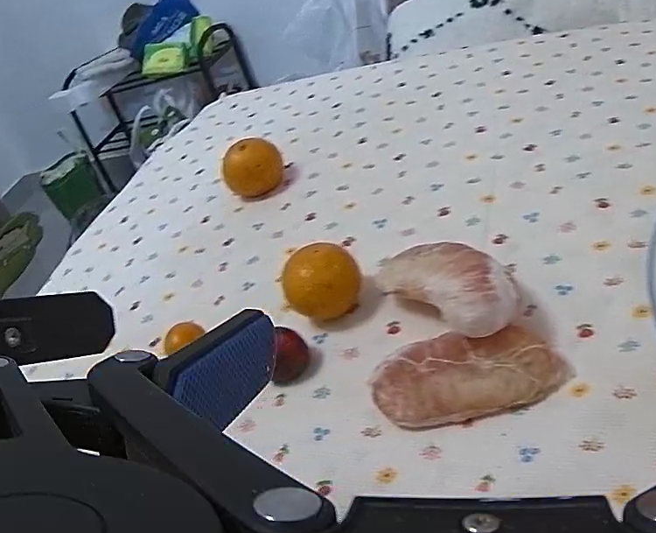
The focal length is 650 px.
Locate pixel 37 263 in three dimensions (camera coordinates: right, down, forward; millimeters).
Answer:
(-1077, 27, 2240)

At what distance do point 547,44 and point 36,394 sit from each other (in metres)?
0.495

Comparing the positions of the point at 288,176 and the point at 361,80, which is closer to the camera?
the point at 288,176

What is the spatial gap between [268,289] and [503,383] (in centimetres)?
16.0

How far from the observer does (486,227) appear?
13.20 inches

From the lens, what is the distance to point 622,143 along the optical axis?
34.5 cm

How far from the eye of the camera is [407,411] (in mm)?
252

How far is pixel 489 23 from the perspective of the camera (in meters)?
0.737

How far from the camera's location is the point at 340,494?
245mm

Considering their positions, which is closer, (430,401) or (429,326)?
(430,401)

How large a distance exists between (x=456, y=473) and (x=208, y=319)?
17.8 cm

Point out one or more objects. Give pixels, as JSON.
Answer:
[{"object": "dark red fruit", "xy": [289, 355]}]

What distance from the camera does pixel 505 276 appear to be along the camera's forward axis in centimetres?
26.4

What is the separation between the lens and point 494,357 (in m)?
0.246

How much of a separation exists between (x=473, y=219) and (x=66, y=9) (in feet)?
7.245

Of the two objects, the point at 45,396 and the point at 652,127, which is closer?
the point at 45,396

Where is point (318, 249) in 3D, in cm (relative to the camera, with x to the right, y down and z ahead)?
(-0.4, -0.8, 31.6)

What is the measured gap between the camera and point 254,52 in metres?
1.987
